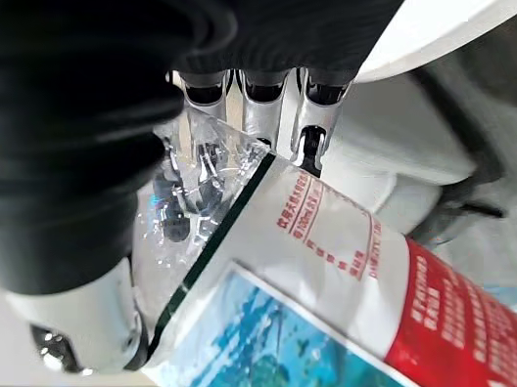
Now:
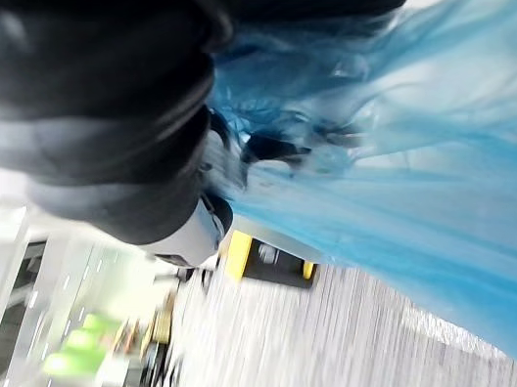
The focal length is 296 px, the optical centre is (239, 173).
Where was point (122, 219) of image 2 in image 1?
on the gripper
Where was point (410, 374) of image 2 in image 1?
out of view
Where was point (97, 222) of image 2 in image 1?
on the gripper
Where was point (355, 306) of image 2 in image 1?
out of view
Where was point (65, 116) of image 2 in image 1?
moved
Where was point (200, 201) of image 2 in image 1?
on the gripper
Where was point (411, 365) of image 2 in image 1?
out of view
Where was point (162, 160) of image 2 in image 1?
on the gripper
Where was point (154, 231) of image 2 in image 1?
on the gripper
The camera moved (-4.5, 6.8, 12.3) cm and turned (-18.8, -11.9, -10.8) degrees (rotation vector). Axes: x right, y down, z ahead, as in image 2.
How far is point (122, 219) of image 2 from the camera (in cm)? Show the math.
Same point in image 1: it moves with the camera, so can't triangulate
Depth by eye ≈ 8.5 cm
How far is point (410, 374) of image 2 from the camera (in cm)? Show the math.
Same point in image 1: out of view, so can't triangulate
Depth by eye ≈ 81.3 cm
